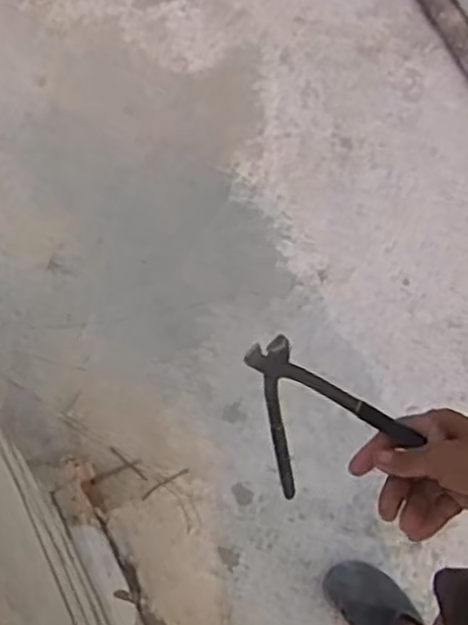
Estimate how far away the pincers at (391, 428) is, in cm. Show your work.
Opposite edges: (243, 359), (295, 488)
True size ~ 12.7 cm
Size in pixels = sqrt((295 - 243)**2 + (488 - 359)**2) = 139 px
Focal length ~ 770 px
Depth = focal length * true size / size in pixels = 770 * 12.7 / 139 = 70.4 cm
